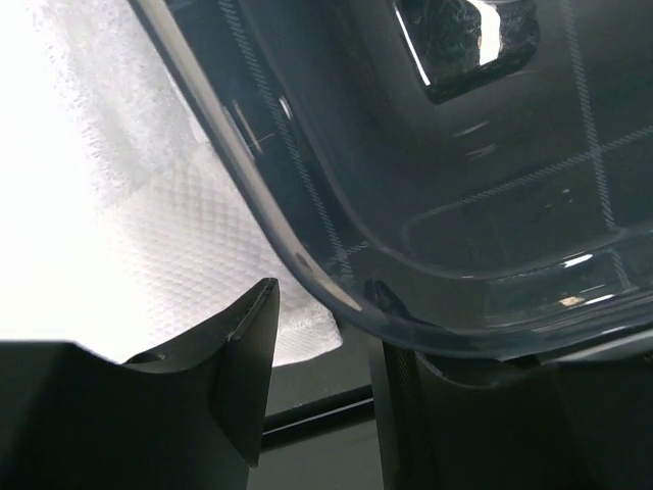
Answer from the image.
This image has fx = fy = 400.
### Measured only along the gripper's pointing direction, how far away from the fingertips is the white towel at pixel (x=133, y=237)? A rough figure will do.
About 3 cm along the axis.

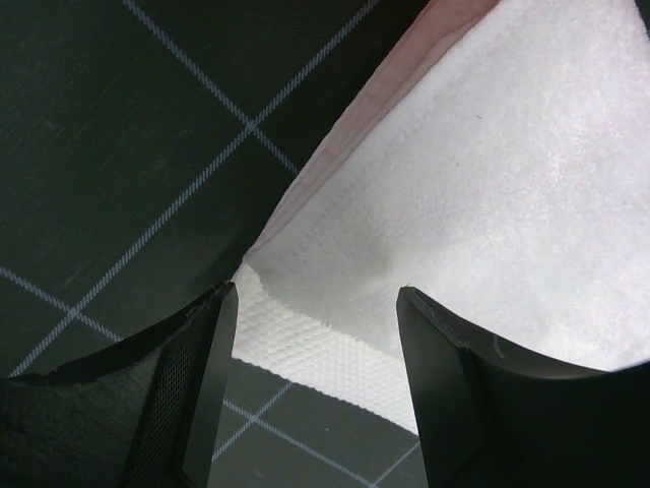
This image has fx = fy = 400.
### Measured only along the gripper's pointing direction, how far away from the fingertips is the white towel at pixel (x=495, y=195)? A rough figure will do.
About 5 cm along the axis.

